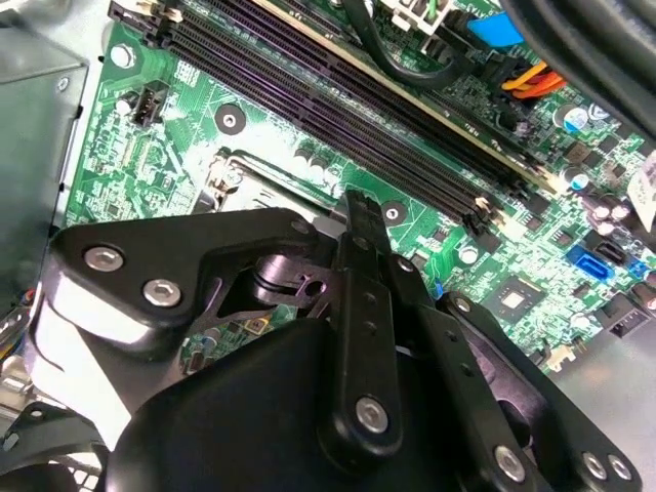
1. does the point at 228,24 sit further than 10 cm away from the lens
yes
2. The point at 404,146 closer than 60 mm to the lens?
no
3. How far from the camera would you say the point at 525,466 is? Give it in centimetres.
6.6 cm
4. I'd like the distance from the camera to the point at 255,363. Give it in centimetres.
7.2 cm
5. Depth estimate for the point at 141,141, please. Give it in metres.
0.164 m
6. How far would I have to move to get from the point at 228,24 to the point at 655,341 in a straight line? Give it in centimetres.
23.0 cm
